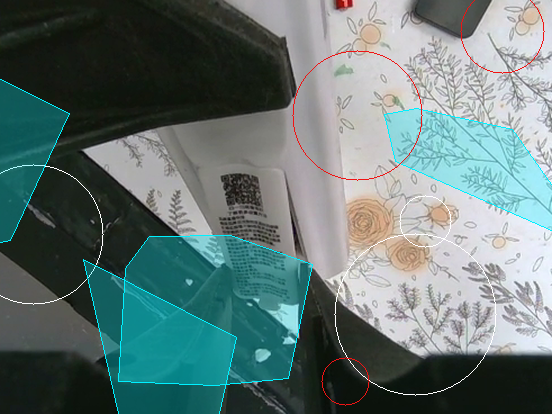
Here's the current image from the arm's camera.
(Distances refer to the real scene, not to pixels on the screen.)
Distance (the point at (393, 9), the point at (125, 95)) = 0.233m
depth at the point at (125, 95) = 0.087m
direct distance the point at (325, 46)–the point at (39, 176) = 0.309m
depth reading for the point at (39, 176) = 0.336m
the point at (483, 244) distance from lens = 0.321m
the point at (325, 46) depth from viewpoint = 0.093m
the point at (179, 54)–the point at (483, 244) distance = 0.299m
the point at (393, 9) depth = 0.272m
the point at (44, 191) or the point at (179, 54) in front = The point at (179, 54)
